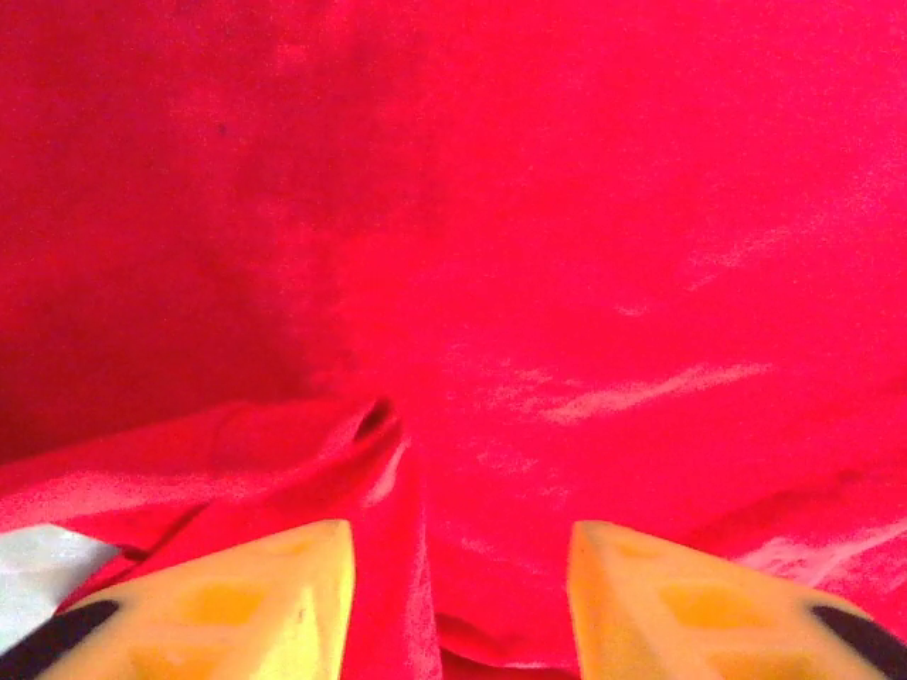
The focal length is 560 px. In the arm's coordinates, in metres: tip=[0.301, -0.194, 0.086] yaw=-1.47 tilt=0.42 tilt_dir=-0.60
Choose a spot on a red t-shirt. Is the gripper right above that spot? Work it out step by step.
Red t-shirt: at (383, 452)
Going straight down, the gripper lands at: (395, 400)
Offset right in the image ≈ -0.005 m
Offset up in the image ≈ -0.013 m
Image right, in the arm's axes = (cos(yaw), sin(yaw)) = (cos(-1.47), sin(-1.47)) = (0.101, -0.995)
Image up, in the arm's axes = (-sin(yaw), cos(yaw)) = (0.995, 0.101)
Move = offset right × image right + offset up × image up = -0.005 × (0.101, -0.995) + (-0.013) × (0.995, 0.101) = (-0.013, 0.004) m
New position = tip + move = (0.301, -0.194) + (-0.013, 0.004) = (0.288, -0.190) m
Length of the move = √((-0.013)² + 0.004²) = 0.014 m
Lined up (within 0.02 m)? 0.014 < 0.02, so yes
